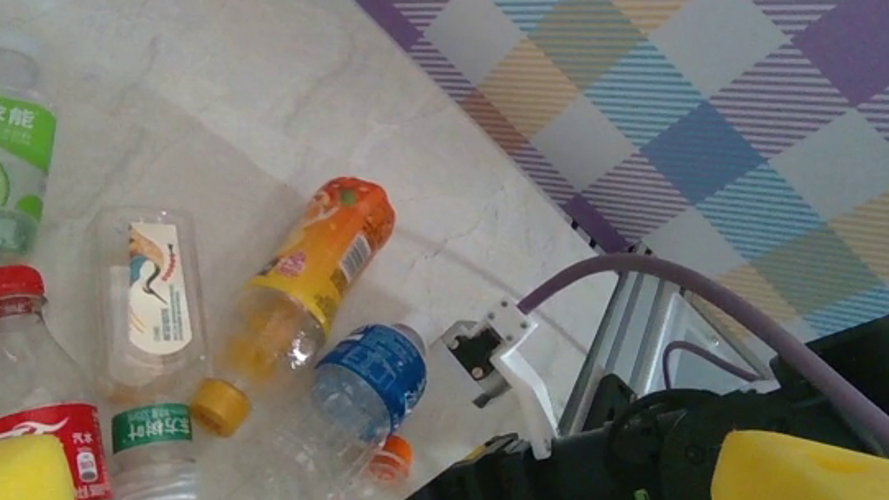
Is the red-labelled bottle near 25,387 less or more of a hazard to an arm working on the left side of the view than to one on the right?
more
With left and right reversed by mistake, which of the cap near 18,279 or the orange juice bottle near 287,305 would be picked as 'the one on the right'?
the cap
